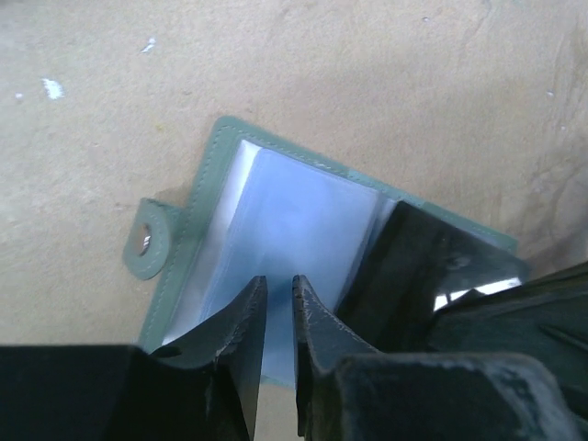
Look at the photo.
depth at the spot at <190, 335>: 83 millimetres
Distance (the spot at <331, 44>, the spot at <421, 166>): 68 millimetres
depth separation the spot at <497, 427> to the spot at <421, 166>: 138 millimetres
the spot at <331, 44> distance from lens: 147 millimetres
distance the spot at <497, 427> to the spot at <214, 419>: 42 millimetres
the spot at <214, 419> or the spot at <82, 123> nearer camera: The spot at <214, 419>
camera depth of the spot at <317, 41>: 145 millimetres
